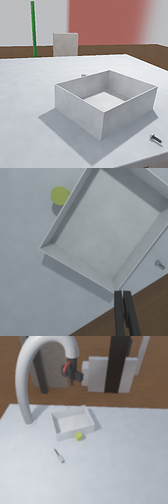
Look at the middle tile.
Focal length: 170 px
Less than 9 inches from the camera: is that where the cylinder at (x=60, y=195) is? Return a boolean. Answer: false
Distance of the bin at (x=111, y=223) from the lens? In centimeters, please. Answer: 45.4
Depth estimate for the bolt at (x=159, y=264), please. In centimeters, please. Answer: 46.6
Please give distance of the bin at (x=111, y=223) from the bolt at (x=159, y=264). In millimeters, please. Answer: 187
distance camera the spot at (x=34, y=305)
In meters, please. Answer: 0.551
